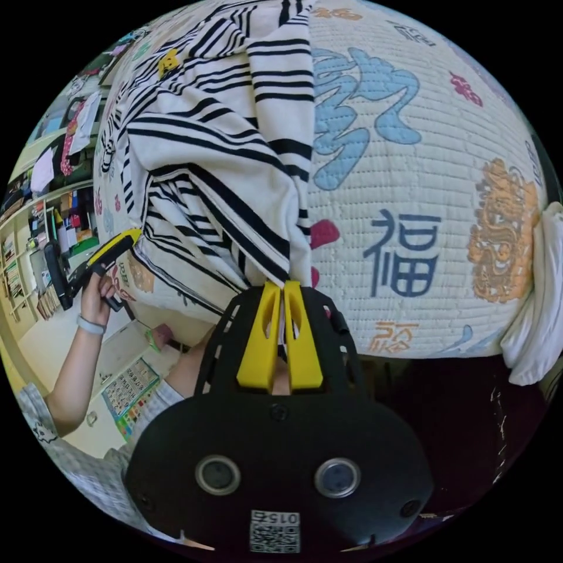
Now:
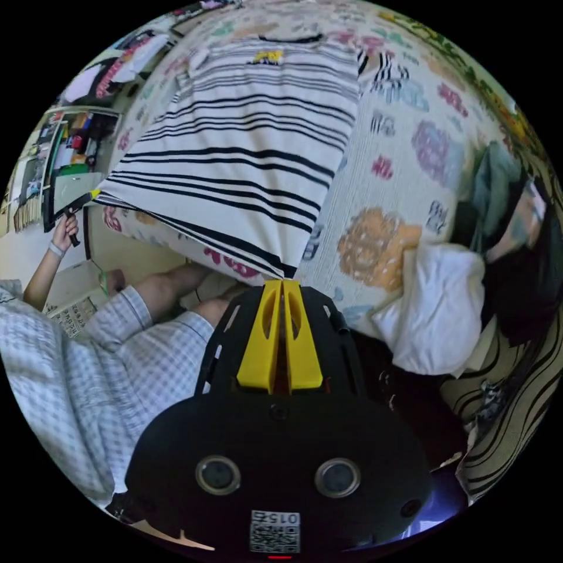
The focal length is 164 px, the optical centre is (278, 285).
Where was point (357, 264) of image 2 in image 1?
[490, 278]
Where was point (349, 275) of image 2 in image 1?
[480, 300]
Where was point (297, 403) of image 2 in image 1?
on the gripper
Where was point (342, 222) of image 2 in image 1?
[463, 203]
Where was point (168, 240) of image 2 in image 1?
[176, 309]
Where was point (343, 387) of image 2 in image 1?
on the gripper
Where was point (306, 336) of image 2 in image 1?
moved
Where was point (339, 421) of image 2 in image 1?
on the gripper
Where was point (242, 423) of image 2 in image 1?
on the gripper
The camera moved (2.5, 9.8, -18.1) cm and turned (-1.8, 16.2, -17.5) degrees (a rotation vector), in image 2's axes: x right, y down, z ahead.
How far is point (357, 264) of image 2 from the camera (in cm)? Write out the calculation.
Match in image 1: (490, 278)
Lens distortion: too large to triangulate
Depth by eye ≈ 32.5 cm
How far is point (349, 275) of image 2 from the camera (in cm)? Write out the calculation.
Match in image 1: (480, 300)
Lens distortion: too large to triangulate
Depth by eye ≈ 33.7 cm
